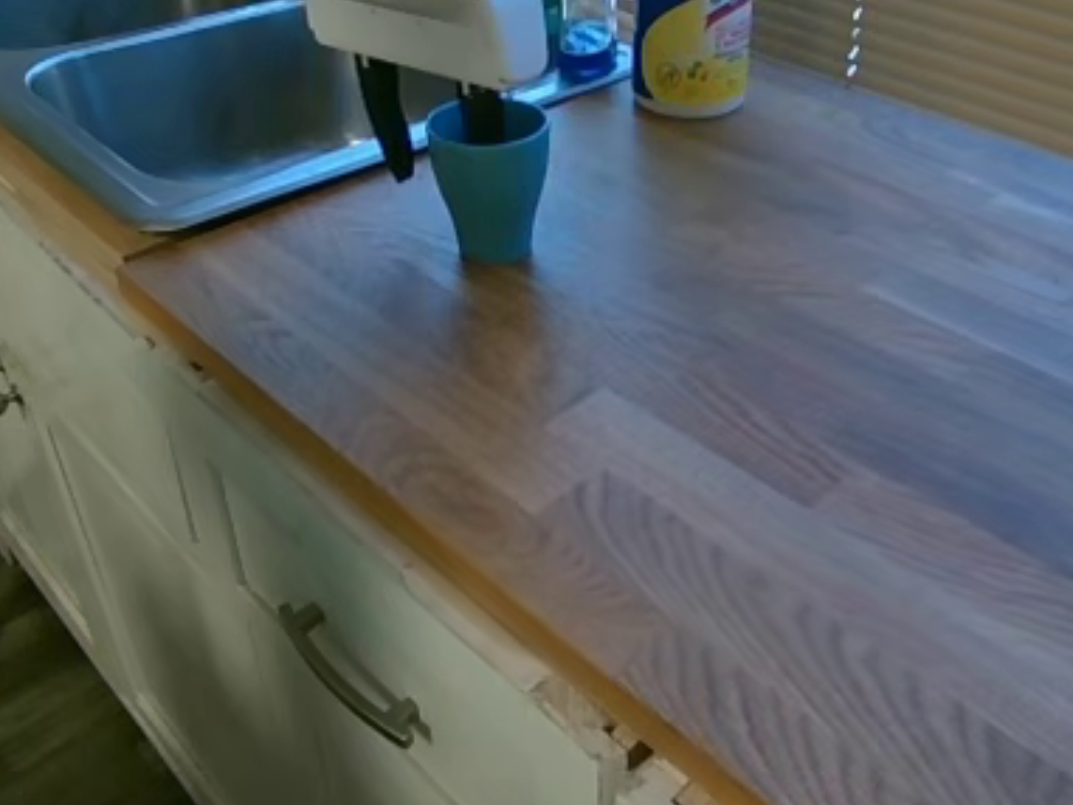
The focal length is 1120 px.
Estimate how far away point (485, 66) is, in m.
0.69
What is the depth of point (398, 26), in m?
0.73
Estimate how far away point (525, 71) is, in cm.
68.2
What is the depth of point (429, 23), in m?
0.70
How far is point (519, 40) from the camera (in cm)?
67.3
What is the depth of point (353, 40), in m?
0.76
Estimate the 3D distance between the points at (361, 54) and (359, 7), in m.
0.04
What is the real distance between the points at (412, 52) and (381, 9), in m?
0.04
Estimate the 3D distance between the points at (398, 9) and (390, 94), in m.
0.08
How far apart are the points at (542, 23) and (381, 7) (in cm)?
11.8
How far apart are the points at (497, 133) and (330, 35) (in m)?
0.14
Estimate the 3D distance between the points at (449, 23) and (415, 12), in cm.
3.1
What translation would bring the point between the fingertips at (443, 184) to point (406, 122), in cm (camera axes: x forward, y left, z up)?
1.0, 2.8, 4.6
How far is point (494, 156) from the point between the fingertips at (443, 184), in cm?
6.3
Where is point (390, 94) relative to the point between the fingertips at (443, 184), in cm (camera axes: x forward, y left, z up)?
-0.9, 3.6, 6.3
